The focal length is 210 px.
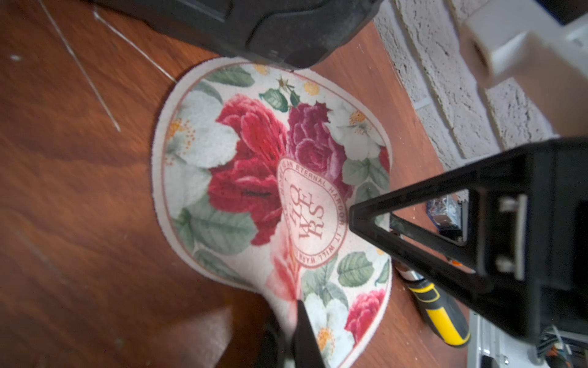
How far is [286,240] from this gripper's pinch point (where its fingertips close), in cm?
2.7

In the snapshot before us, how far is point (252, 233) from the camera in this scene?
3.72 inches

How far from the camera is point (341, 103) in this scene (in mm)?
163

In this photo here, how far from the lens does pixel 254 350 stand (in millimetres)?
93

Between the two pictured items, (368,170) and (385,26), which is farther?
(385,26)

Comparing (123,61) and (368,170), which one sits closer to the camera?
(123,61)

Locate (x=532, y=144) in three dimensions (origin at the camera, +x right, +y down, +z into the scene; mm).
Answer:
(87, -15, 74)

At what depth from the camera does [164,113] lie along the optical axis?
84 millimetres

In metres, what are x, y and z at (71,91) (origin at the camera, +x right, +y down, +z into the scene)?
(-0.074, -0.031, 0.070)

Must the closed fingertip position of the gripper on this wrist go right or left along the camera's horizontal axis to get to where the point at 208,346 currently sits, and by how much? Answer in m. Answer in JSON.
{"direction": "left", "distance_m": 0.033}

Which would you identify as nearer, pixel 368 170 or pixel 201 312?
pixel 201 312

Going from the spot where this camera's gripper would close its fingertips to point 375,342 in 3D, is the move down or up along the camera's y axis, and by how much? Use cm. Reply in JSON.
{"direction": "down", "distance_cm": 4.8}

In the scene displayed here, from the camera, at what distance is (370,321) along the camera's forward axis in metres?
0.129

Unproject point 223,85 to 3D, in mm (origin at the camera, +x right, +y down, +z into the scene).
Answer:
(-33, -48, 102)

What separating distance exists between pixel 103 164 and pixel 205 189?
0.113 ft

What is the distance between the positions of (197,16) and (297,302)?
4.65 inches

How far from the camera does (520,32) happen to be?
90 millimetres

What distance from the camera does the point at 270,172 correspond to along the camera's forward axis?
0.353ft

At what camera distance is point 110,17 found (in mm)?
80

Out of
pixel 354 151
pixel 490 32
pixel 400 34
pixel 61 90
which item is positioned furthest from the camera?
pixel 400 34

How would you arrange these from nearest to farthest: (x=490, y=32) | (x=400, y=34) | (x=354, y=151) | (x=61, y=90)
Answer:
1. (x=61, y=90)
2. (x=490, y=32)
3. (x=354, y=151)
4. (x=400, y=34)

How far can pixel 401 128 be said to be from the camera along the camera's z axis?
258 millimetres

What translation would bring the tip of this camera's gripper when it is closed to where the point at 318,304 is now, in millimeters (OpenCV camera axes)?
(16, 8, 17)

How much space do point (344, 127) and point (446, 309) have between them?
0.495ft

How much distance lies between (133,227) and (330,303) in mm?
101

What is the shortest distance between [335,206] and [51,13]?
0.471 feet

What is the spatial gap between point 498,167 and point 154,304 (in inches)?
5.54
